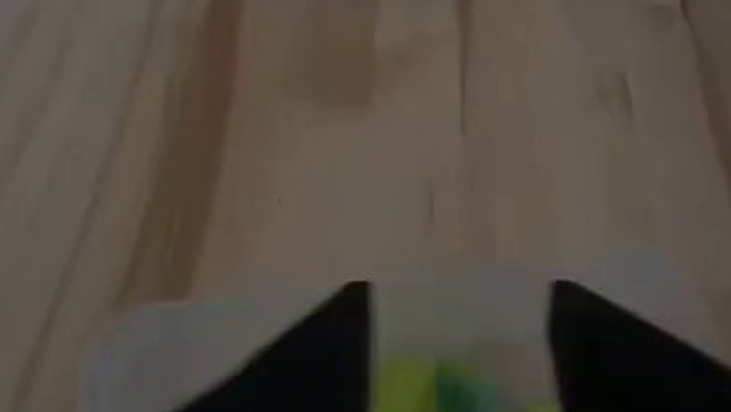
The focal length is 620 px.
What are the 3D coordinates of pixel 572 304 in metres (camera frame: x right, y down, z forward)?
(0.033, 0.016, 0.095)

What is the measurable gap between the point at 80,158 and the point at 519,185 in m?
0.201

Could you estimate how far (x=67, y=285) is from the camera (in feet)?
0.828

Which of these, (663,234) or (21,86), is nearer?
(663,234)

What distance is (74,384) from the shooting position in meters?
0.232

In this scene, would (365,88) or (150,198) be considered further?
(365,88)

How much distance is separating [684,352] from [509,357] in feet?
0.572

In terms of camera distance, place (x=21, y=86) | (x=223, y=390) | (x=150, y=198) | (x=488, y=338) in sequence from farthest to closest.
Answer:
1. (x=21, y=86)
2. (x=150, y=198)
3. (x=488, y=338)
4. (x=223, y=390)

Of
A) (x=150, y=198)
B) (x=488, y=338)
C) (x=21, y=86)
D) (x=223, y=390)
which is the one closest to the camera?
(x=223, y=390)

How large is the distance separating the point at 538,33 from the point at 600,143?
3.15 inches

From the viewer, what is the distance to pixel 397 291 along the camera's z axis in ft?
0.842

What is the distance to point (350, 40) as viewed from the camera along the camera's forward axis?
1.087ft

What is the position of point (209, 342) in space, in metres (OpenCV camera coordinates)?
(-0.059, 0.053, 0.241)

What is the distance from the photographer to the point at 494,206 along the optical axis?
28.1 centimetres

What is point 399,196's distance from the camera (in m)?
0.281

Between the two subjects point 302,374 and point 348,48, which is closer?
point 302,374

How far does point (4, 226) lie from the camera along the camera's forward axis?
265 mm

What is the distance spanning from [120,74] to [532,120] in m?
0.206

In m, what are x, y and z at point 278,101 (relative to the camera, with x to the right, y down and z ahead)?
(-0.042, -0.051, 0.307)

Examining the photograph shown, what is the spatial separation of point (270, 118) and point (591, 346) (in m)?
0.239

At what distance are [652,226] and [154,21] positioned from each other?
0.892 feet

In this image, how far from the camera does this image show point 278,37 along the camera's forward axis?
33.0 cm

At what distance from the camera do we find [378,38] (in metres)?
0.333
